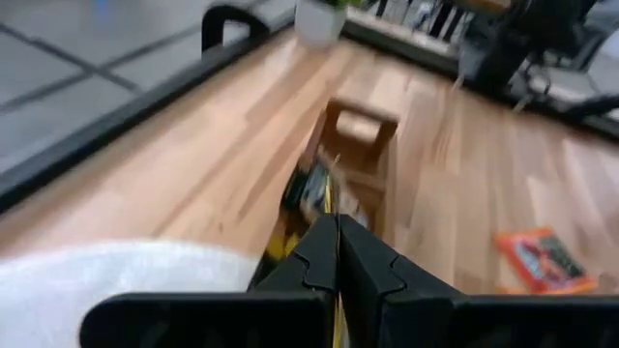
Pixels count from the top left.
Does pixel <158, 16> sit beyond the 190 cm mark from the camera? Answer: Yes
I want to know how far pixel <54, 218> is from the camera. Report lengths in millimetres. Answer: It's about 219 mm away.
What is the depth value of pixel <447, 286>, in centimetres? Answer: Its depth is about 6.2 cm.
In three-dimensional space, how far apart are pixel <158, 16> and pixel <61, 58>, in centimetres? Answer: Roughly 88.9 cm.
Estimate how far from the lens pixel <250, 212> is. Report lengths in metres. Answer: 0.262 m.
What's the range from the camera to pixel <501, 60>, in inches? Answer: Close to 20.2 in.
